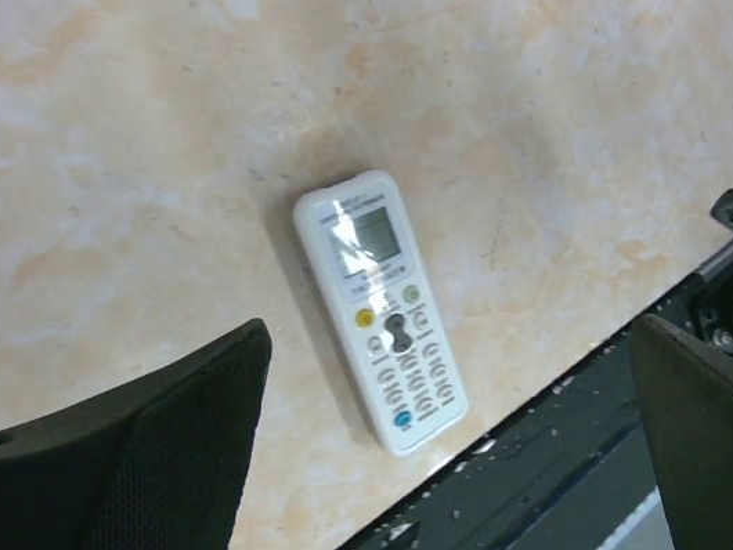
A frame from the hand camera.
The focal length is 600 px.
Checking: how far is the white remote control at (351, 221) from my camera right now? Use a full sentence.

The picture puts the white remote control at a depth of 10.2 inches.

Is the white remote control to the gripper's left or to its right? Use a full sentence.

With the gripper as reference, the white remote control sits to the left.

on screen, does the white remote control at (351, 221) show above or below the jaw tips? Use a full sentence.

The white remote control at (351, 221) appears above the jaw tips in the image.

